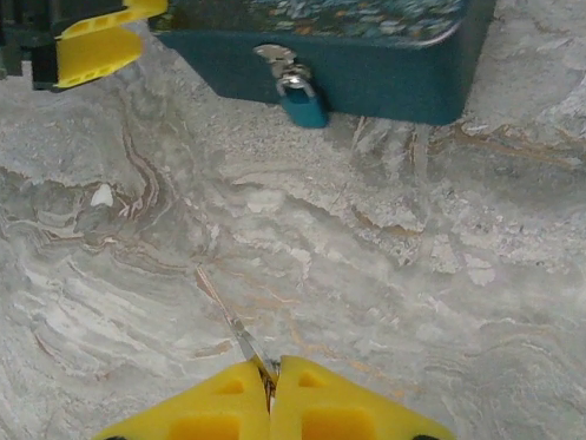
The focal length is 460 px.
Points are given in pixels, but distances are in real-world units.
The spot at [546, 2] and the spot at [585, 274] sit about 149 millimeters from each other.
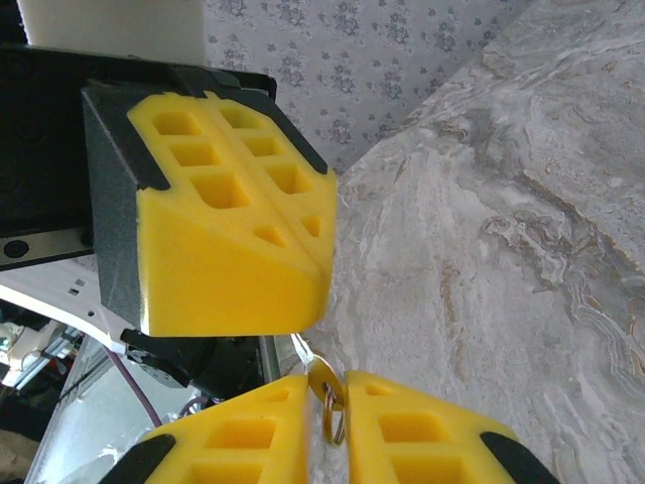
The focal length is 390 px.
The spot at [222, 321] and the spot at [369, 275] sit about 377 millimeters from each other.
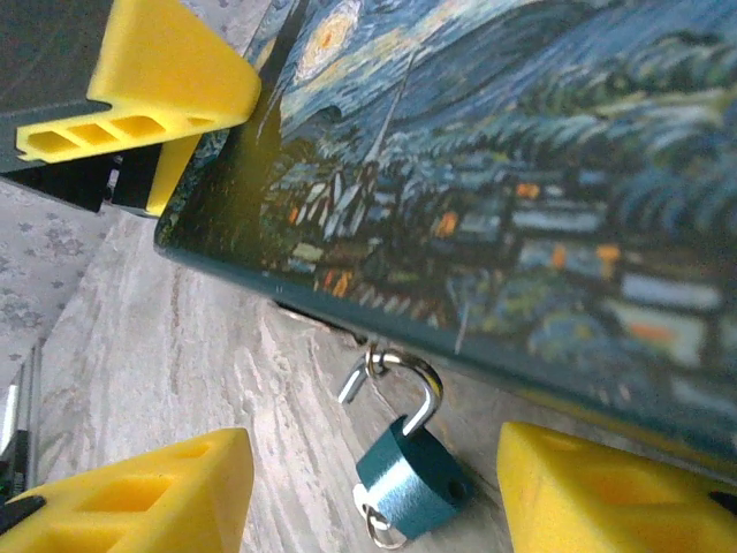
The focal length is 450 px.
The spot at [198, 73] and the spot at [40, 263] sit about 640 millimeters from each other.
